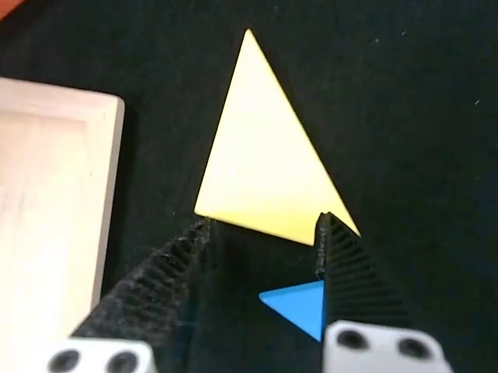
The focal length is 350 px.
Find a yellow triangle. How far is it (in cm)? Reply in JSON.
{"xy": [268, 155], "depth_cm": 13.6}
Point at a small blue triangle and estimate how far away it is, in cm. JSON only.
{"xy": [299, 307], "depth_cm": 13.4}
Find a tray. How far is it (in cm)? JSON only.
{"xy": [47, 195], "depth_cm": 13.2}
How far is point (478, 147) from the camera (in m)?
0.14
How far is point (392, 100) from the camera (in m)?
0.14
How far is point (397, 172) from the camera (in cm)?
14.2
